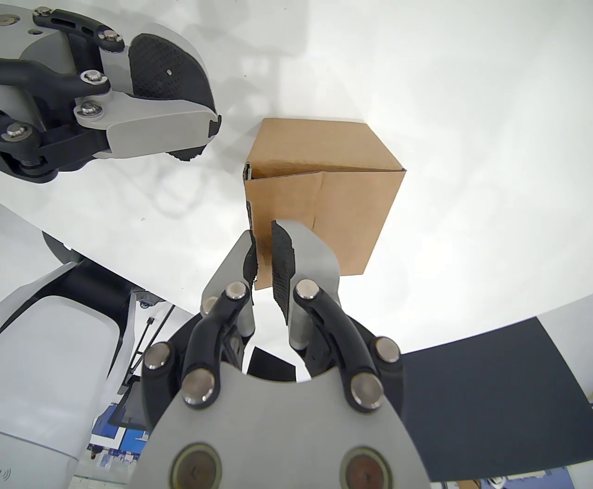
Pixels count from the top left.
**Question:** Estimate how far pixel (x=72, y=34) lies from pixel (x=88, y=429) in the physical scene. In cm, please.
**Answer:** 49.4 cm or so.

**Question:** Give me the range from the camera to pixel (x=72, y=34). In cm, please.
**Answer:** 8.1 cm, roughly.

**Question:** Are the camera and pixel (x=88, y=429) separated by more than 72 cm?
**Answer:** No

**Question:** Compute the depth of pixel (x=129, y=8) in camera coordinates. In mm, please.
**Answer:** Its depth is about 129 mm.

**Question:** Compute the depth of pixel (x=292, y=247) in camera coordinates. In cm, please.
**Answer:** The camera is 10.0 cm from pixel (x=292, y=247).

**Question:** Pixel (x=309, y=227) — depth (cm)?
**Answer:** About 12.6 cm from the camera.

